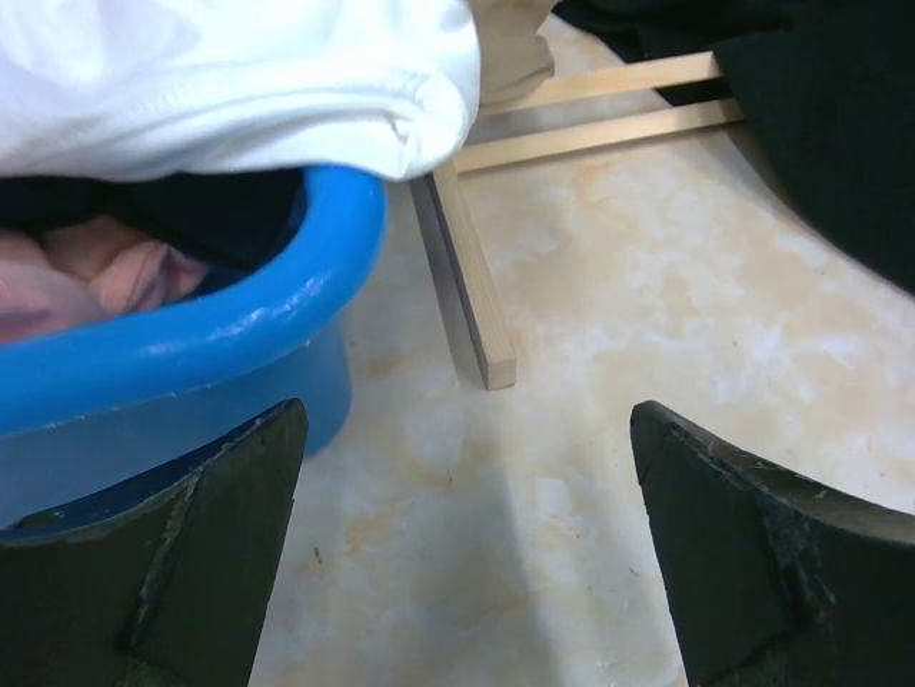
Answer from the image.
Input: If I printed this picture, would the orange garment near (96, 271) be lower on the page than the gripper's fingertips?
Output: no
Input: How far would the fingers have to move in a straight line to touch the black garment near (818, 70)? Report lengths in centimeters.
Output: 26.9
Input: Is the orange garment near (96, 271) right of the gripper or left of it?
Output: left
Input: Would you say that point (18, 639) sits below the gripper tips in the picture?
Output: yes
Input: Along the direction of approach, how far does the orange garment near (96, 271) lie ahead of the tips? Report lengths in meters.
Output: 0.053
